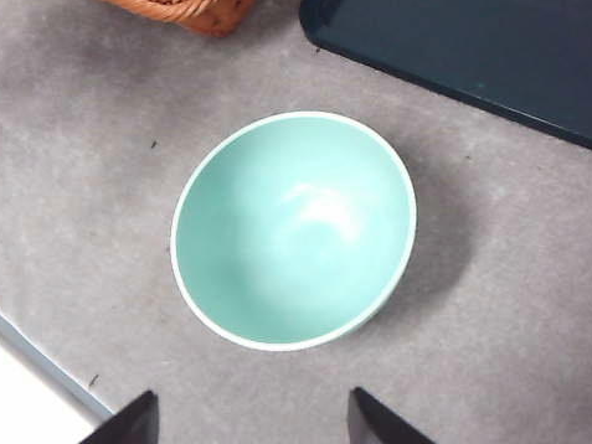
Which of the teal bowl at (294, 222) and the brown woven wicker basket at (209, 5) has the smaller distance to the fingertips?
a: the brown woven wicker basket
b: the teal bowl
b: the teal bowl
